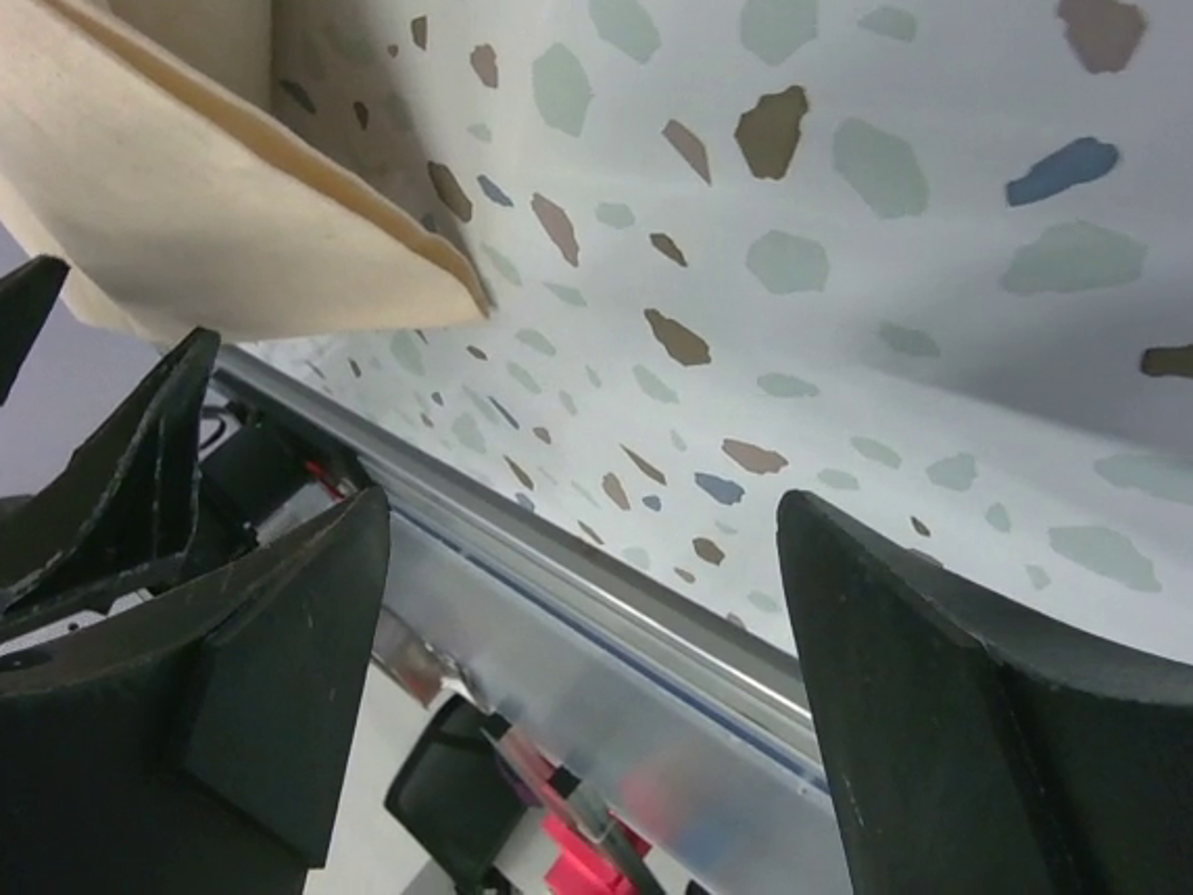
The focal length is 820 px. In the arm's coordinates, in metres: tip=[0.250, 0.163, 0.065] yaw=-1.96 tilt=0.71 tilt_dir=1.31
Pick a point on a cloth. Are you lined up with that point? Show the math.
Cloth: at (88, 30)
Spot straight below the gripper: (762, 318)
Gap right in the image ≈ -0.135 m
Gap up in the image ≈ 0.041 m
Image right, in the arm's axes = (cos(yaw), sin(yaw)) = (cos(-1.96), sin(-1.96)) = (-0.379, -0.925)
Image up, in the arm's axes = (-sin(yaw), cos(yaw)) = (0.925, -0.379)
Move = gap right · image right + gap up · image up = -0.135 · (-0.379, -0.925) + 0.041 · (0.925, -0.379) = (0.089, 0.109) m
Target = tip + move = (0.250, 0.163) + (0.089, 0.109) = (0.339, 0.272) m
Distance to move = √(0.089² + 0.109²) = 0.141 m
Lined up (within 0.02 m)? 0.141 ≥ 0.02, so no
